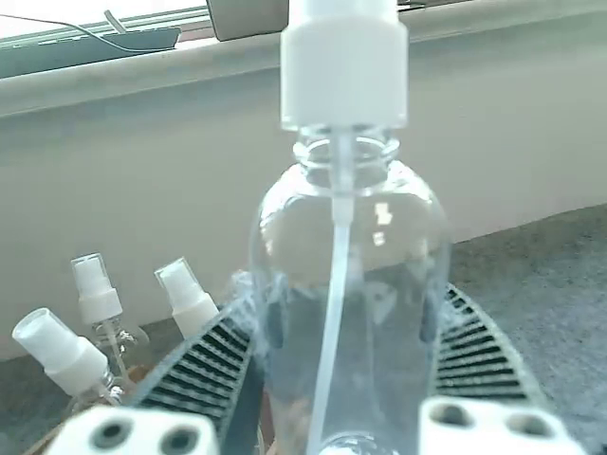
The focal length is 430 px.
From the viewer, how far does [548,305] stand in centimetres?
39.2

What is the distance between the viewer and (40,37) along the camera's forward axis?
0.669 meters

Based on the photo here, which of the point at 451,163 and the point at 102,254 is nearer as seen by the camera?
the point at 102,254

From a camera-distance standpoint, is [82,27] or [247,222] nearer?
[247,222]

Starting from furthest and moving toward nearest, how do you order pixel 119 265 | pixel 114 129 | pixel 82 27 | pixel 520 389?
1. pixel 82 27
2. pixel 119 265
3. pixel 114 129
4. pixel 520 389

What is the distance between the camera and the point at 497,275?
1.503ft

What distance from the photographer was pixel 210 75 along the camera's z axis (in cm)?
37.2

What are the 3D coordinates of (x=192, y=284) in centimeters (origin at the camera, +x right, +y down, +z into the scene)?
(-6.1, 3.2, 23.3)

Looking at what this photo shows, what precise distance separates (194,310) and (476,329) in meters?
0.163

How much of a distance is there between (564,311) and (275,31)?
357 millimetres

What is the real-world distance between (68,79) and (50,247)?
178 millimetres

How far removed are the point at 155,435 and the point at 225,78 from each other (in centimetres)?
38.9

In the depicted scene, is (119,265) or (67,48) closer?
(67,48)

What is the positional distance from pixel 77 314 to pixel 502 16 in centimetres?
53.4

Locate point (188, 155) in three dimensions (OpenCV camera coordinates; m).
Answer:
(-0.116, -0.071, 0.433)

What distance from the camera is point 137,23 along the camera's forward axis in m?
0.680

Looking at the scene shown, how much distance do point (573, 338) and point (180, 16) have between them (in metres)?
0.687

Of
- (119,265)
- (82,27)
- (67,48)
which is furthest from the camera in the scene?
(82,27)

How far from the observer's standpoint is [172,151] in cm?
42.8

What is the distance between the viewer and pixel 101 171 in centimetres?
42.0

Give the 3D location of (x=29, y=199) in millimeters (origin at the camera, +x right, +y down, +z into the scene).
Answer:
(-264, -26, 414)

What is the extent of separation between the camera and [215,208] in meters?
0.455

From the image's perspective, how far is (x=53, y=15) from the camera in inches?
26.07
